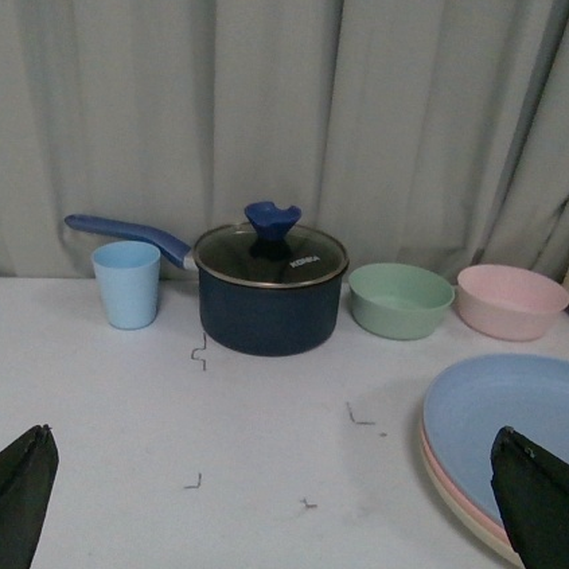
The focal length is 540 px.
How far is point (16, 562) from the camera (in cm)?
8.6
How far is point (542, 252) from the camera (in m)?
0.677
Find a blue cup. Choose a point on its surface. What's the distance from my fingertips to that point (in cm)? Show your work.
Where the fingertips would meet: pixel (260, 431), depth ≈ 10.2 cm
Blue cup: pixel (125, 264), depth ≈ 63.1 cm
Ahead = object depth - fingertip depth = 63.1 - 10.2 = 52.9 cm
Right of the fingertips ≈ -11.2 cm
Down from the fingertips ≈ -8.5 cm
Straight-line distance = sqrt(ahead^2 + right^2 + down^2) = sqrt(52.9^2 + (-11.2)^2 + (-8.5)^2) = 54.7 cm
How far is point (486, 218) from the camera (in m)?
0.643
